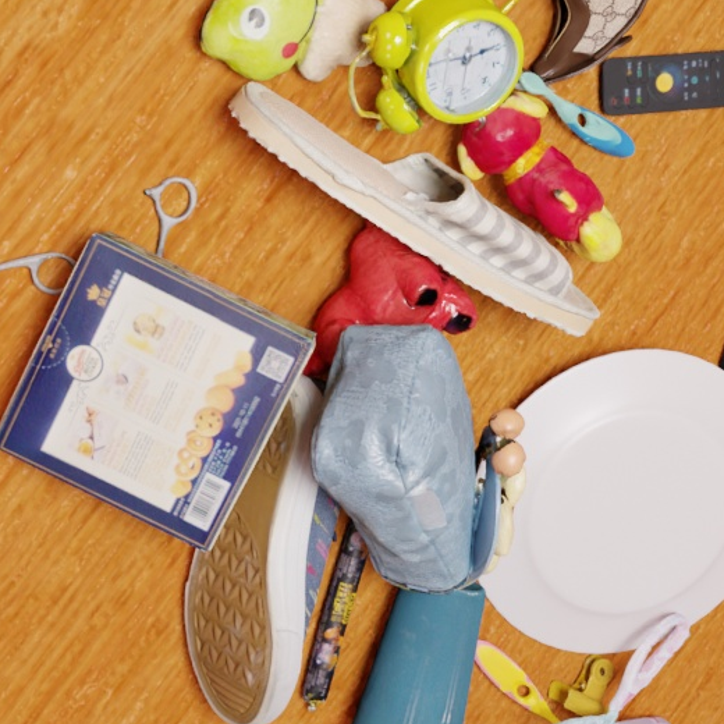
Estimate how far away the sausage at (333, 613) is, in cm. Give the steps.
Opposite edges: (359, 533), (308, 708)
Real span: about 12.5 cm
Span in pixels = sqrt((359 - 308)^2 + (708 - 533)^2) = 182 px
Focal length: about 1280 px
Distance from the camera = focal length * real span / span in pixels = 1280 * 12.5 / 182 = 87.9 cm
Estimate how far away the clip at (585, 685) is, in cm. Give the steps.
Opposite edges: (549, 686), (608, 686)
Real span: about 4.5 cm
Span in pixels = 608 - 549 = 59 px
Distance from the camera = focal length * real span / span in pixels = 1280 * 4.5 / 59 = 97.6 cm
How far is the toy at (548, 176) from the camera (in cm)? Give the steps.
Opposite edges: (507, 98), (609, 261)
Real span: about 12.5 cm
Span in pixels = sqrt((609 - 507)^2 + (261 - 98)^2) = 192 px
Distance from the camera = focal length * real span / span in pixels = 1280 * 12.5 / 192 = 83.3 cm
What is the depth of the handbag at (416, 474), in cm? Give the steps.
Opposite edges: (416, 326), (418, 592)
Real span: about 16.5 cm
Span in pixels = sqrt((418 - 416)^2 + (592 - 326)^2) = 266 px
Distance from the camera = focal length * real span / span in pixels = 1280 * 16.5 / 266 = 79.4 cm
